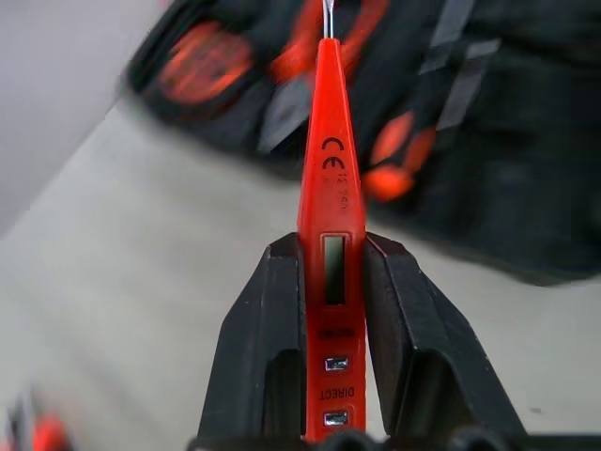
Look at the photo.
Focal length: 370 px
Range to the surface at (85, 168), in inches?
9.4 inches from the camera.
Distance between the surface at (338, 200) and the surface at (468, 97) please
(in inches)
They're about 6.9 inches apart.
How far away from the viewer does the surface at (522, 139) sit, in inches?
8.4 inches or so.
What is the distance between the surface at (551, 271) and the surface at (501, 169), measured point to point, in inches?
~2.4 inches
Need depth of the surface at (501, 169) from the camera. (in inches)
Approximately 8.2 inches.
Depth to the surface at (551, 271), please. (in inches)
I'd estimate 7.0 inches.
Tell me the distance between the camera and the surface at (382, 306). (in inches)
Maybe 2.9 inches.
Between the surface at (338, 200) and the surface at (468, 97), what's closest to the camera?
The surface at (338, 200) is closer.
